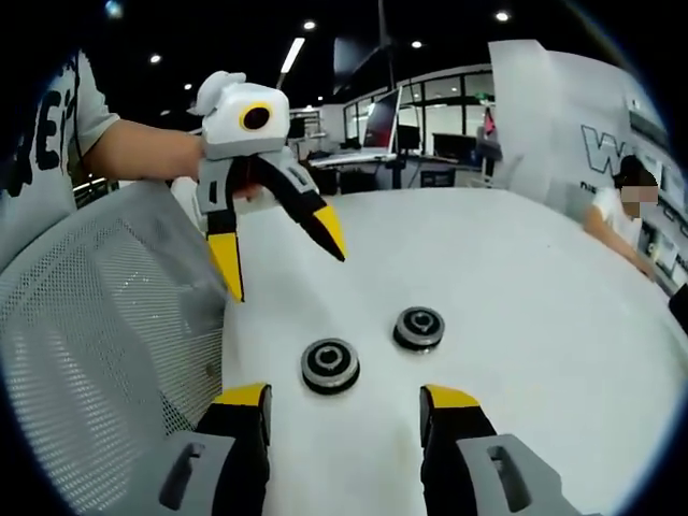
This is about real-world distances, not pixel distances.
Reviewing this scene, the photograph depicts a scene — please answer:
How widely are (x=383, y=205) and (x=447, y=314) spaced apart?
0.378m

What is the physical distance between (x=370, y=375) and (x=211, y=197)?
0.636ft

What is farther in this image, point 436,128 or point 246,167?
point 436,128

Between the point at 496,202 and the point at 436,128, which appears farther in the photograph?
the point at 436,128

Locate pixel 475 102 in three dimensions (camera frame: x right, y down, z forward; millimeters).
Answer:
(1834, -2422, 2159)

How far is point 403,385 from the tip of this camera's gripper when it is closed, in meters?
0.051

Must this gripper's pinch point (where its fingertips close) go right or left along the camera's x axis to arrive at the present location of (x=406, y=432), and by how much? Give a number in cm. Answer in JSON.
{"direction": "right", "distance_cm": 3.6}

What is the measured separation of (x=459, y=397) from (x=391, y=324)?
0.411ft

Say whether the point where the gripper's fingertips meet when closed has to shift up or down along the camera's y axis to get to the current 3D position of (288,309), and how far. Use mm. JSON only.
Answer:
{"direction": "up", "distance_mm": 25}

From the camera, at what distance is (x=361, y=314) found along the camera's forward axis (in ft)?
0.714

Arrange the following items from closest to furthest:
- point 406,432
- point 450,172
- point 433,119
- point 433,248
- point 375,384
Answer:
point 406,432 → point 375,384 → point 433,248 → point 450,172 → point 433,119

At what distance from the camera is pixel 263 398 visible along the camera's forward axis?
86mm

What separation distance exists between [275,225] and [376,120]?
59.7 cm

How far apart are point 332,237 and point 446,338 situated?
0.440ft

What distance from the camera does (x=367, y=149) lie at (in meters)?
0.786

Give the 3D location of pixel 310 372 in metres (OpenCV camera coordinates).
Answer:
(-0.025, 0.069, 0.145)

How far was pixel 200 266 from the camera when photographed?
262 mm

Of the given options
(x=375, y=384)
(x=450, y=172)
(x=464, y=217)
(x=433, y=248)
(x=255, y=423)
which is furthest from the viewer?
(x=450, y=172)

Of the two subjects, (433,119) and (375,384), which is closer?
(375,384)

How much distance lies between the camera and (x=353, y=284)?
0.260m

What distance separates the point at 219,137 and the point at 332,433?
0.229m

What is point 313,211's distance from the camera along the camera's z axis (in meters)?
0.180

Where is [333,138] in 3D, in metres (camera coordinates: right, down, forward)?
(-0.270, -2.859, 4.218)

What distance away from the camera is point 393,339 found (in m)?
0.190

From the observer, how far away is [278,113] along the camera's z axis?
0.144 m

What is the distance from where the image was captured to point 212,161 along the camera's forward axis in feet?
0.519

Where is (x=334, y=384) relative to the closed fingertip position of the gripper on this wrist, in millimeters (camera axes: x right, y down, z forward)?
(-12, 12, 14)
